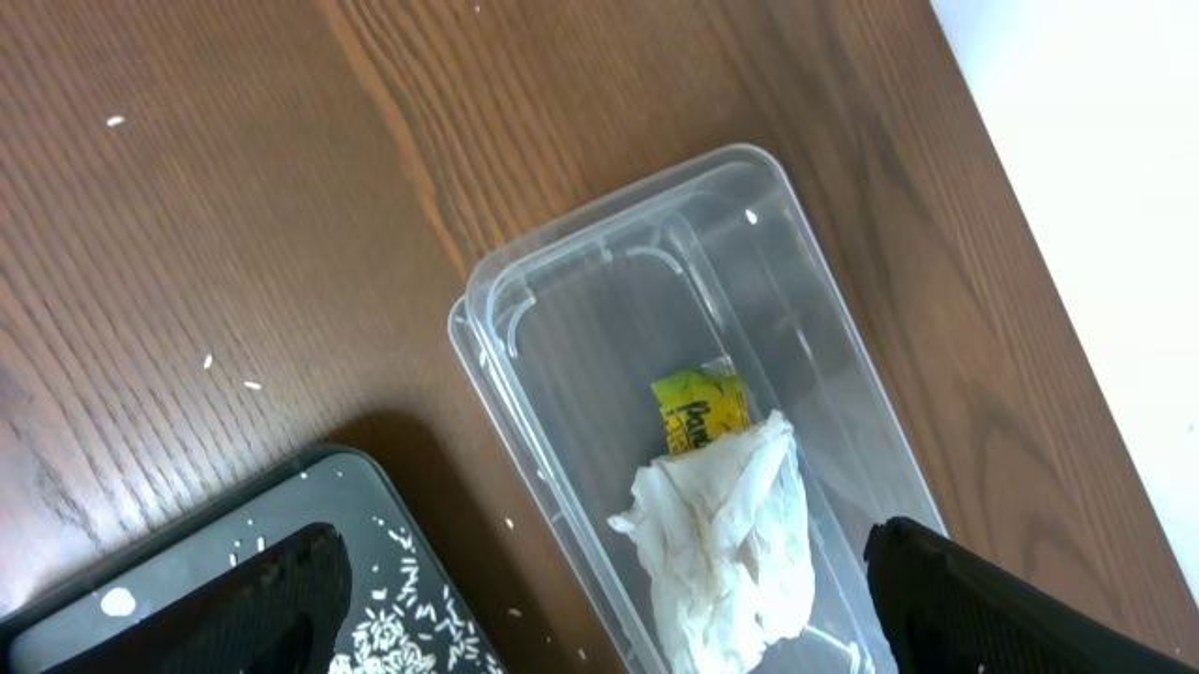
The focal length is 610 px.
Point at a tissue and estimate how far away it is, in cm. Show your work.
Location: (714, 525)
Edge pixels: (652, 585), (806, 523)
Size in pixels = sqrt((806 - 652)^2 + (585 - 523)^2) = 166 px
Physical size: about 8.8 cm
Distance from the camera = focal length * physical size / size in pixels = 610 * 8.8 / 166 = 32.3 cm
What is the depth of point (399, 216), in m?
0.301
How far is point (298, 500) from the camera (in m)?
0.280
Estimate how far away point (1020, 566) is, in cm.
39.9
